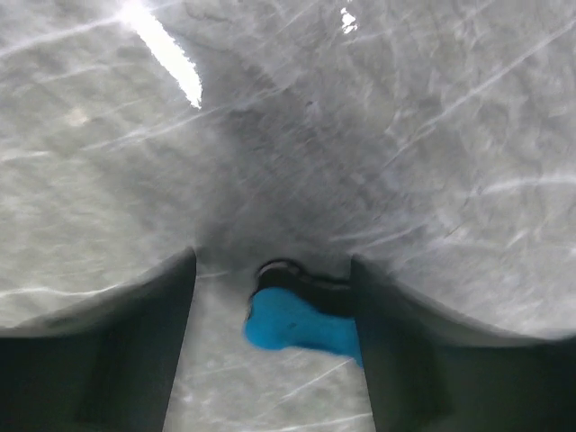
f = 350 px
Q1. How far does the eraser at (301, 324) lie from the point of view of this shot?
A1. The eraser at (301, 324) sits 15.0 centimetres from the camera.

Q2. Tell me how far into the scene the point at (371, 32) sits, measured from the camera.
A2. The range from the camera to the point at (371, 32) is 11.5 centimetres.

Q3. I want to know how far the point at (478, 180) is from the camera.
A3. The distance between the lens and the point at (478, 180) is 13.9 centimetres.

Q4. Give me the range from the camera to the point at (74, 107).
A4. Measured from the camera, the point at (74, 107) is 12.8 centimetres away.

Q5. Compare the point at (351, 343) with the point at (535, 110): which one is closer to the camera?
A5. Looking at the point at (351, 343) and the point at (535, 110), the camera sits closer to the point at (535, 110).

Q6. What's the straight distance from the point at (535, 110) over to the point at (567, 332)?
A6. distance from the point at (535, 110) to the point at (567, 332) is roughly 12.3 centimetres

